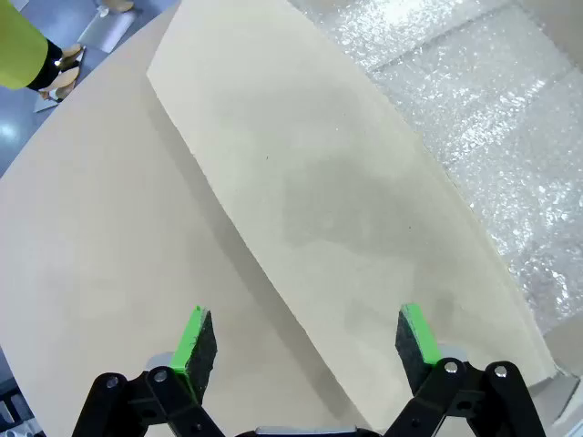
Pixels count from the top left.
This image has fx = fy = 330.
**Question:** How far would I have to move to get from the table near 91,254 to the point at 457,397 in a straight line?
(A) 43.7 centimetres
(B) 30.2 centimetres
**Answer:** (B) 30.2 centimetres

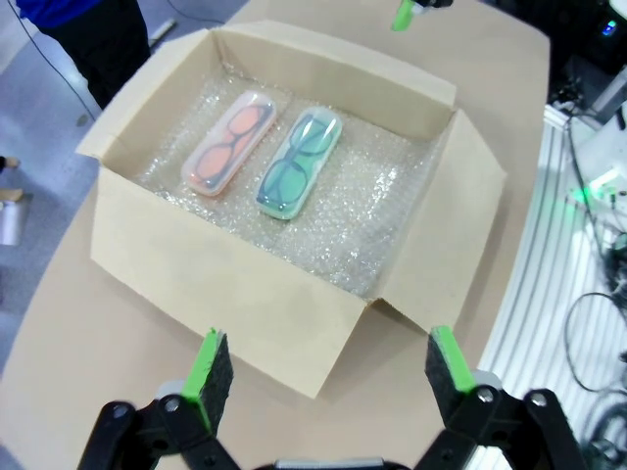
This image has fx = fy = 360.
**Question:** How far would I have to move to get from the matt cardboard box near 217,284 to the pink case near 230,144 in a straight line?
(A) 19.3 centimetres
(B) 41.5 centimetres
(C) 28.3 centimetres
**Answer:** (A) 19.3 centimetres

